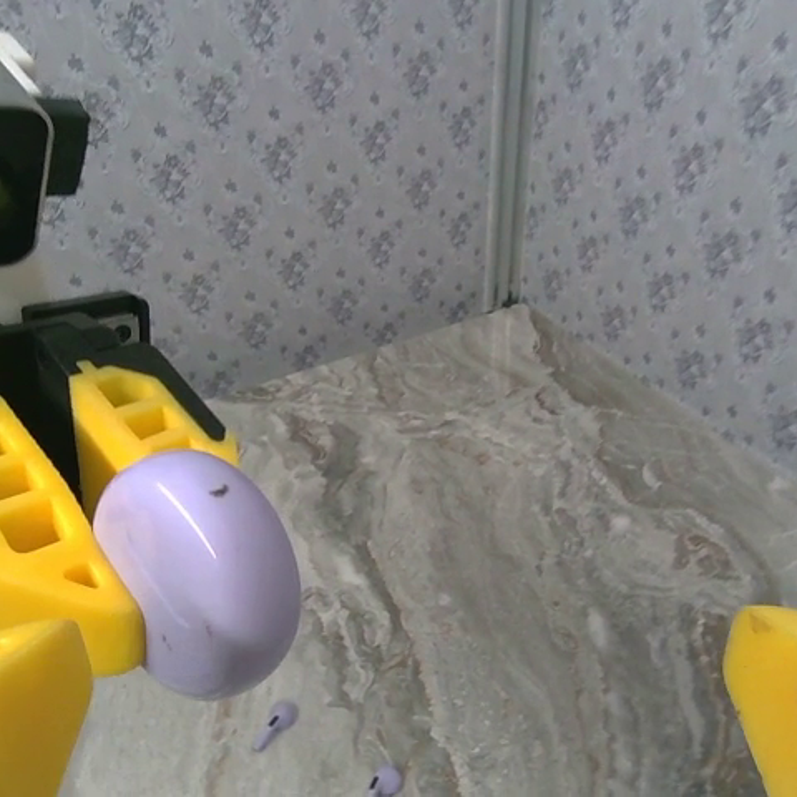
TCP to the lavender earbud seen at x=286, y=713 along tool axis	22.6 centimeters
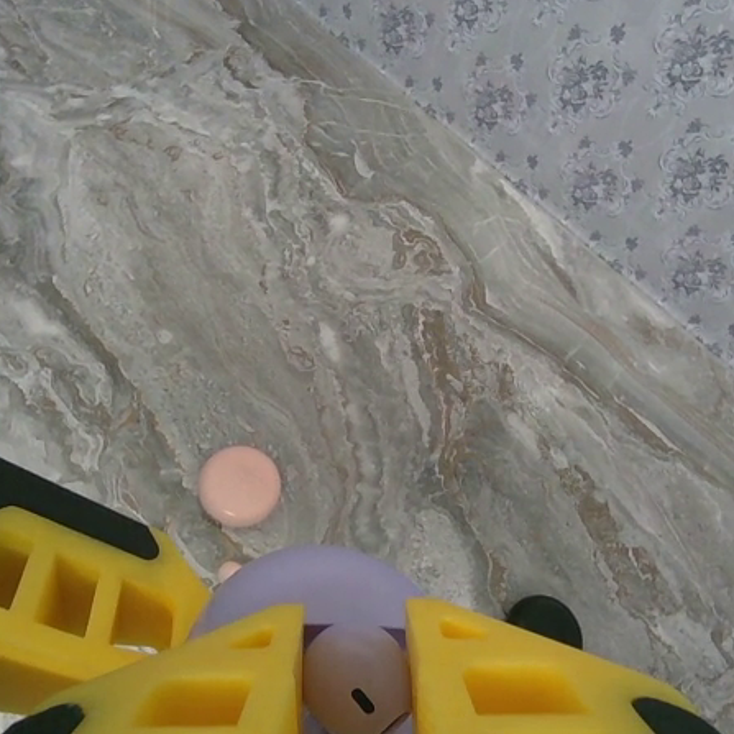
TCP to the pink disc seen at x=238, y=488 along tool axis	25.1 centimeters
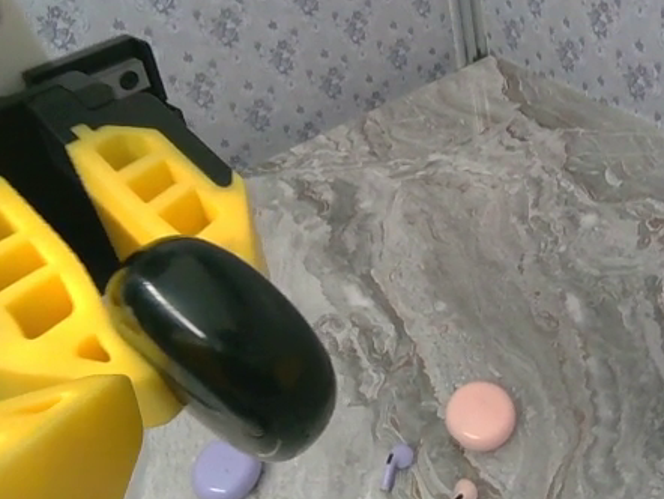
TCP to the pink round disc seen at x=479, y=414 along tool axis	22.9 centimeters
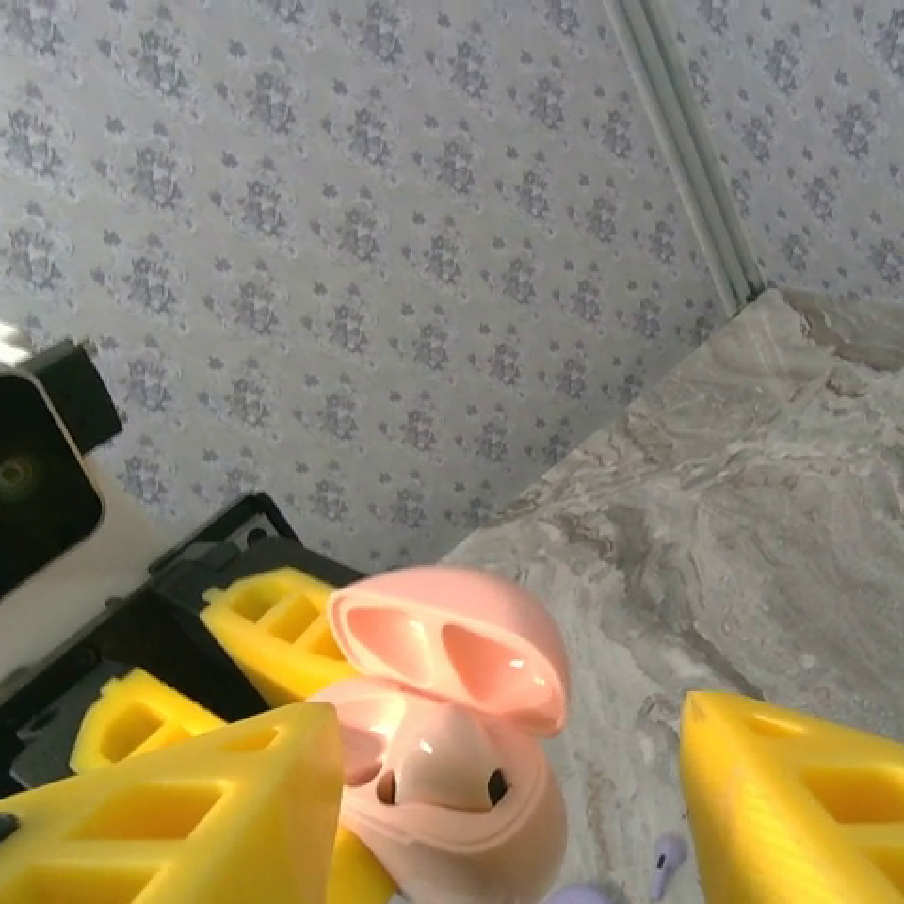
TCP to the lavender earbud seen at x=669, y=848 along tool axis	20.8 centimeters
